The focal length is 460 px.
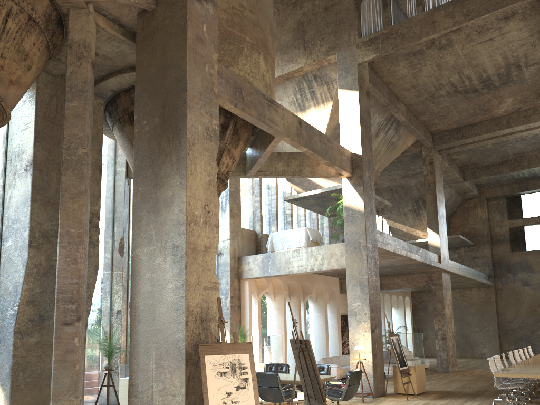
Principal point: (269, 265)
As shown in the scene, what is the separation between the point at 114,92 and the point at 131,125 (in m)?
0.69

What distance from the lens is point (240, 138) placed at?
9871 millimetres

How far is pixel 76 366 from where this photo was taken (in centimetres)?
601

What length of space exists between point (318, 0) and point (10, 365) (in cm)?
1245

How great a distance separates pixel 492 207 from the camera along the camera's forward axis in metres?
25.8

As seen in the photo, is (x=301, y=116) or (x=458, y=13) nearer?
(x=458, y=13)

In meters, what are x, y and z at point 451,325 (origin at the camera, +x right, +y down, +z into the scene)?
(7.06, 2.36, 18.06)

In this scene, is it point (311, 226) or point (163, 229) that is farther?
point (311, 226)

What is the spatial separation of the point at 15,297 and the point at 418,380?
9299 millimetres

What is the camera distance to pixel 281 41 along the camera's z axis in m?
14.2

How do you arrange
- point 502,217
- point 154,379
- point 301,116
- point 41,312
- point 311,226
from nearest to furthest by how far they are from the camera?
1. point 154,379
2. point 41,312
3. point 301,116
4. point 311,226
5. point 502,217

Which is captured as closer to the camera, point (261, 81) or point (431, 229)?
point (261, 81)

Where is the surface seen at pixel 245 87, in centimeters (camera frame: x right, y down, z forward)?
(-46, -333, 870)

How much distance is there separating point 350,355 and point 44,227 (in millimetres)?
7632

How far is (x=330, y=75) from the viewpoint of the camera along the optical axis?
44.9 ft

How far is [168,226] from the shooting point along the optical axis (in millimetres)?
6069

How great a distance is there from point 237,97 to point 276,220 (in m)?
8.35

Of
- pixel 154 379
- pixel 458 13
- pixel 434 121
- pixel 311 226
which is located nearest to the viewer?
pixel 154 379

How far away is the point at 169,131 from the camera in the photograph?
6259 millimetres

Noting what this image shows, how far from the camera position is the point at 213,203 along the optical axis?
6340 mm

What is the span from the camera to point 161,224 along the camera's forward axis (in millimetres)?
6162

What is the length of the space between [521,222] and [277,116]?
20.4 meters

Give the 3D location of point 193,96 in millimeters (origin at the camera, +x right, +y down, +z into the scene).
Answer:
(-1024, -2262, 6226)
